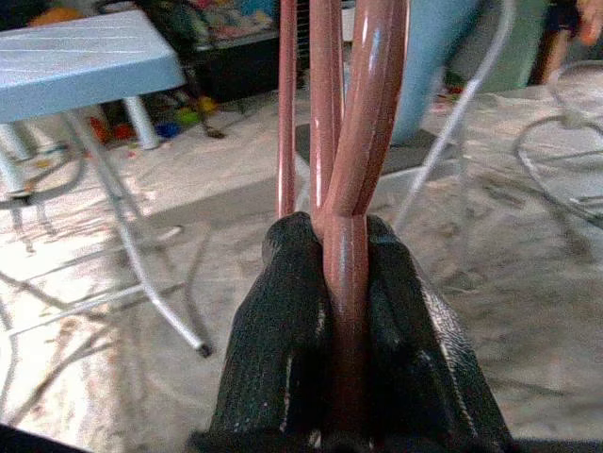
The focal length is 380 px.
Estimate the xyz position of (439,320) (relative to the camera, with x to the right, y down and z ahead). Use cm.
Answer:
(2.2, 1.6, 6.1)

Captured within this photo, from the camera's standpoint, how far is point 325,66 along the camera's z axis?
9.3 cm

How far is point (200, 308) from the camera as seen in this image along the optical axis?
3.559 ft

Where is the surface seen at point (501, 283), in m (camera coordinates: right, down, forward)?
(0.536, 0.165, 1.029)

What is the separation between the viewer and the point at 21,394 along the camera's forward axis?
944 millimetres

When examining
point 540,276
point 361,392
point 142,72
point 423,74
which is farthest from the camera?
point 540,276

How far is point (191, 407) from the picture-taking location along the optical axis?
2.842 feet

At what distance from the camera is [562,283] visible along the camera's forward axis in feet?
3.310

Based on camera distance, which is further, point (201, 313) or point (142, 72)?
point (201, 313)

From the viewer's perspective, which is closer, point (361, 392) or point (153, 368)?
point (361, 392)

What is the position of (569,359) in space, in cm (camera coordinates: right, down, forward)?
(59.2, 30.2, 84.9)

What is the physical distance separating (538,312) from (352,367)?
3.505ft

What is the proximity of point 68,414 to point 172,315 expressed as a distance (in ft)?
1.019

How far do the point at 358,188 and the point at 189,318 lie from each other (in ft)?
3.529

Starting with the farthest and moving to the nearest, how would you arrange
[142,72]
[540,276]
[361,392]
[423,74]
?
[540,276] > [423,74] > [142,72] > [361,392]

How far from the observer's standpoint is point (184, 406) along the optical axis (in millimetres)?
871

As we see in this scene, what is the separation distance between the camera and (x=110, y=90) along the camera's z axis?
1.585ft

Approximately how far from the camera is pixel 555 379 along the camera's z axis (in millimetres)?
819

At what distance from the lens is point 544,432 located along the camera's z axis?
2.466ft

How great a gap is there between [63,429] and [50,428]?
0.033 metres

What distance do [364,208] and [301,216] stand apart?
0.87 inches

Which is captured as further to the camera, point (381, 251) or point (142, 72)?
point (142, 72)
